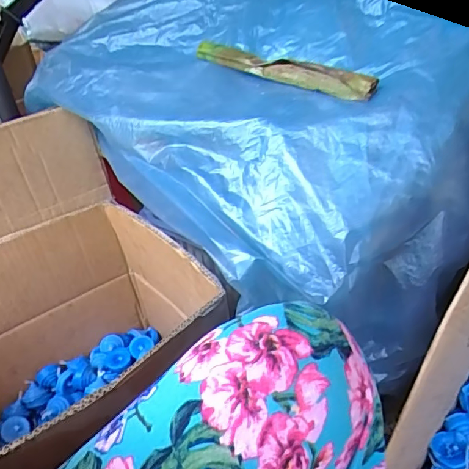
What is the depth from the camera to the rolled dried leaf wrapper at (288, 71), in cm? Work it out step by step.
Edges: (197, 52), (375, 91)
Real size across the view ≈ 16.6 cm
Apparent size = sqrt((375 - 197)^2 + (91 - 52)^2) = 182 px
Focal length ≈ 460 px
Distance from the camera = focal length * real size / apparent size = 460 * 16.6 / 182 = 42.0 cm
